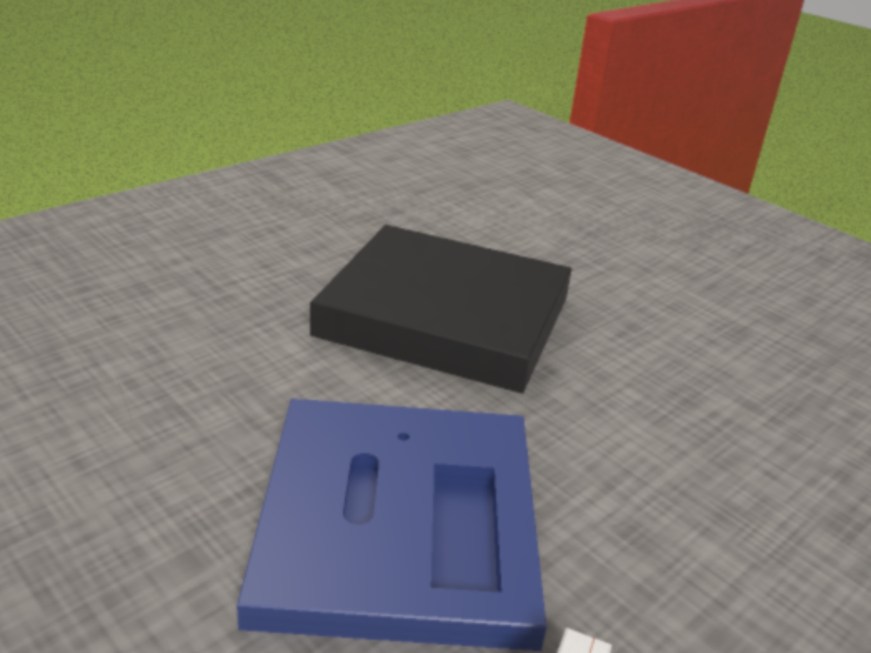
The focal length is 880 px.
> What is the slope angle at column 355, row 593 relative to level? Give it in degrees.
0
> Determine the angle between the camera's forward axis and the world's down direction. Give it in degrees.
57
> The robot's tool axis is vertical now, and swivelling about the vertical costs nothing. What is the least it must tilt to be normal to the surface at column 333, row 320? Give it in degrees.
90
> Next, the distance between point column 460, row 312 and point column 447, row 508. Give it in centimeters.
12
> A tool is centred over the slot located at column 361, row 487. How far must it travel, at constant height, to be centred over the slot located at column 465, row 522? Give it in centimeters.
4
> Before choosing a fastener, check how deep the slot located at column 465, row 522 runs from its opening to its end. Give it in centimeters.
1
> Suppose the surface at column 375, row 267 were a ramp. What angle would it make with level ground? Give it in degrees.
0
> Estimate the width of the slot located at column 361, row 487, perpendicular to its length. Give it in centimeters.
1
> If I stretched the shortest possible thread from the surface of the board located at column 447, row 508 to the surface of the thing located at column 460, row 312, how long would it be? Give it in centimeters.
3
